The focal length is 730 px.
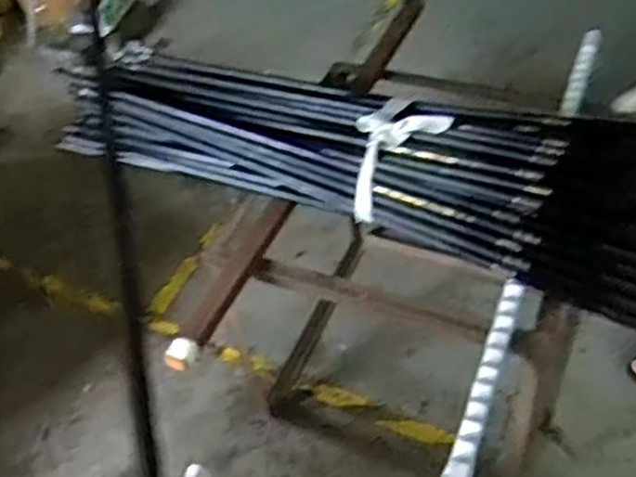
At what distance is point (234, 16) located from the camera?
2.563 m

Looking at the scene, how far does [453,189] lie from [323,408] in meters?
0.691

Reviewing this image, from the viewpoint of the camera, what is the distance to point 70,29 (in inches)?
90.86

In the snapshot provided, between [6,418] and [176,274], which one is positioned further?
[176,274]

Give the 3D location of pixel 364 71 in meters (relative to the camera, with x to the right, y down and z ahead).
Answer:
(0.086, -0.309, 1.345)

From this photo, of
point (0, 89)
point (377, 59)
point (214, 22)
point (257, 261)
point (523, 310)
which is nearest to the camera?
point (523, 310)

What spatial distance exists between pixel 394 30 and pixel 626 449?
35.03 inches

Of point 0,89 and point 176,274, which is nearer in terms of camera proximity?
point 176,274

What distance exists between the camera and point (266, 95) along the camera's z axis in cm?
116.1

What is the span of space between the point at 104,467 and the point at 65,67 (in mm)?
1389

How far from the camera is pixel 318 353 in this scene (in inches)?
62.08

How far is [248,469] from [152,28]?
60.85 inches

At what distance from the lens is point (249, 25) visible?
2579 millimetres

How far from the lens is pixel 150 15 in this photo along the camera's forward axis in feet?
7.683

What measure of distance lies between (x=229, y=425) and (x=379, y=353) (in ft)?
1.150

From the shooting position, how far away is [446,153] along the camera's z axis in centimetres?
100.2

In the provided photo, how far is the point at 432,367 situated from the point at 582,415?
11.76 inches

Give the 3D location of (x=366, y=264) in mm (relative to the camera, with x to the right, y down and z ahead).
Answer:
(114, 60, 1699)

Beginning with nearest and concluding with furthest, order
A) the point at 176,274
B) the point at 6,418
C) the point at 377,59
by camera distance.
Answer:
the point at 377,59 → the point at 6,418 → the point at 176,274

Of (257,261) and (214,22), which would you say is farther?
(214,22)

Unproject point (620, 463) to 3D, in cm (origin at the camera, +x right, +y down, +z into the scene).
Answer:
(55.0, 40.9, 130.5)

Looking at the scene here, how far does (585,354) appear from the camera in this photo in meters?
1.403

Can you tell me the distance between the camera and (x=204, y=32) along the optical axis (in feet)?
8.417
